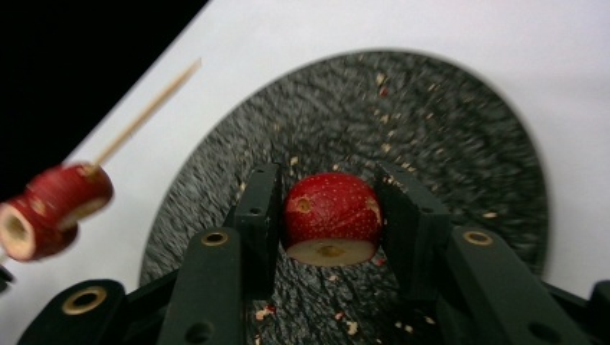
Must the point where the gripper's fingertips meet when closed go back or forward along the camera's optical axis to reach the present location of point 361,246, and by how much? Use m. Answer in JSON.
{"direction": "back", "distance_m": 0.023}

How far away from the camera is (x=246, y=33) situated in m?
0.36

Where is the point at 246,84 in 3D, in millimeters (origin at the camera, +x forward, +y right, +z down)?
(296, -55, -83)

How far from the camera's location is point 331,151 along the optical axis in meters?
0.18

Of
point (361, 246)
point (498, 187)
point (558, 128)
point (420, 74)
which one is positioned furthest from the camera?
point (420, 74)

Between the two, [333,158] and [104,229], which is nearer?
[333,158]

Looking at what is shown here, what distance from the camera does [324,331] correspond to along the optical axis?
12.4 centimetres

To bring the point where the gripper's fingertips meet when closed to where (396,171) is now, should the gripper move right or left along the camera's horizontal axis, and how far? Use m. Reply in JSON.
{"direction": "right", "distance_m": 0.019}

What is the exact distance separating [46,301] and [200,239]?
292 mm

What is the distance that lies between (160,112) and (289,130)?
0.23 m

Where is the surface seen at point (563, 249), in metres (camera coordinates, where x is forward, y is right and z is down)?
(0.111, 0.093, 0.028)

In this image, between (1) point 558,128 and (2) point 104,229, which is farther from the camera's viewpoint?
(2) point 104,229

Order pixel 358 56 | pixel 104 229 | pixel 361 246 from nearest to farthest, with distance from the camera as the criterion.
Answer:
pixel 361 246
pixel 358 56
pixel 104 229

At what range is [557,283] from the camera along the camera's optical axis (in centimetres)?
10.7

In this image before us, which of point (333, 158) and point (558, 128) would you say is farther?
point (333, 158)

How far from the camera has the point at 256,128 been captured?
0.22 metres

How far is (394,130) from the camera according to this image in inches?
6.31

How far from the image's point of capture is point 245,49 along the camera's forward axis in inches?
13.45

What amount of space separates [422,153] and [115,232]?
257 mm

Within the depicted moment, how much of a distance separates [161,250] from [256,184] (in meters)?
0.13

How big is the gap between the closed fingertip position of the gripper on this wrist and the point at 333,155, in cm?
6.5

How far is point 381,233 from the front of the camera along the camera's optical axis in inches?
3.66

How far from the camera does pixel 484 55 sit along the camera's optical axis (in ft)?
0.57

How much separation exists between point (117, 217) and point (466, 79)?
29.2 centimetres

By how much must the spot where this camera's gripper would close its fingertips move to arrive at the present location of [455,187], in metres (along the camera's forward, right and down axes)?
(0.014, 0.052, 0.000)

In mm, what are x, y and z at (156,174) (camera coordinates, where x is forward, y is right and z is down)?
(286, -136, 2)

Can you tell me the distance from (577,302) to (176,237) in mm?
188
